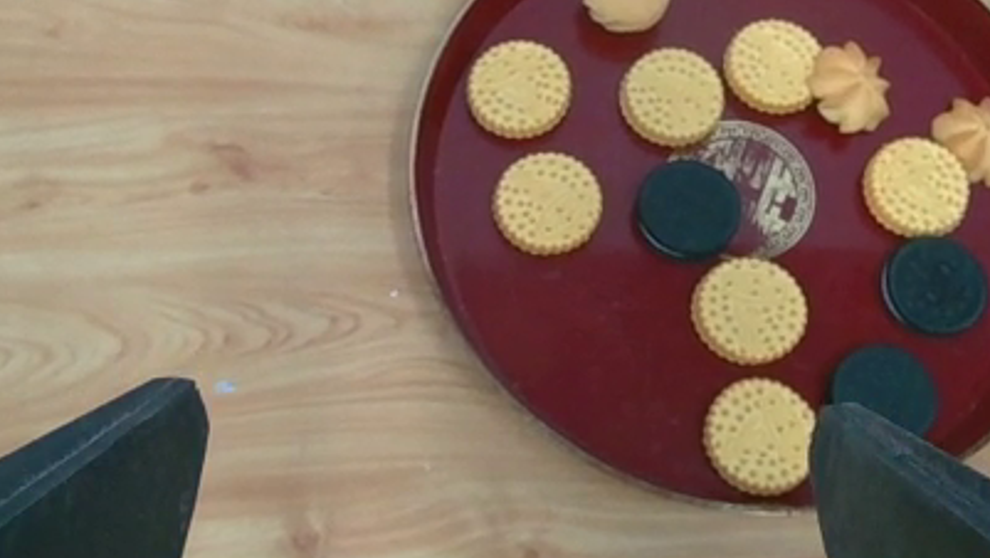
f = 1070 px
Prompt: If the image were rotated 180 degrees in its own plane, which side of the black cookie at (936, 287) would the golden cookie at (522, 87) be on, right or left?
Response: right

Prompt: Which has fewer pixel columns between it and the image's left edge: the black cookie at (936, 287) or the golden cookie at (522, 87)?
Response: the golden cookie

